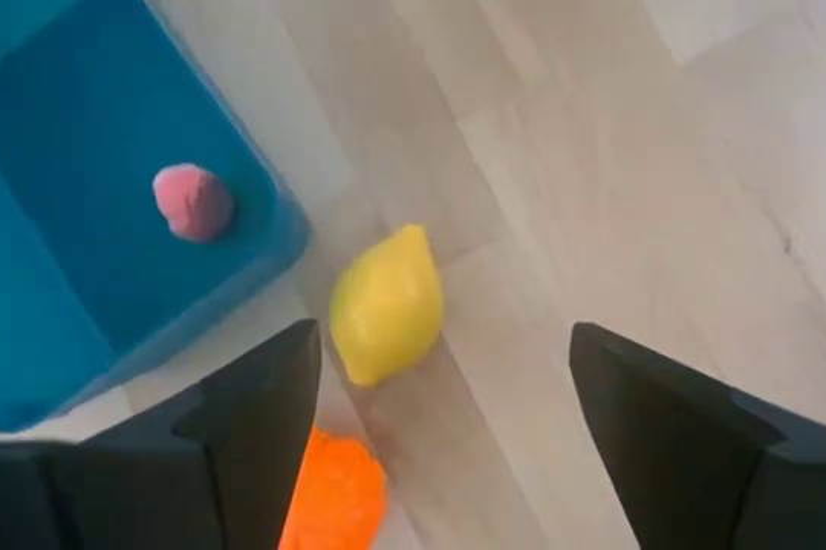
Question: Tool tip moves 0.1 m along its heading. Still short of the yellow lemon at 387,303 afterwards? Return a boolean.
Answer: False

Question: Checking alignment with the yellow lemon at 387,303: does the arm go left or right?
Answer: Left

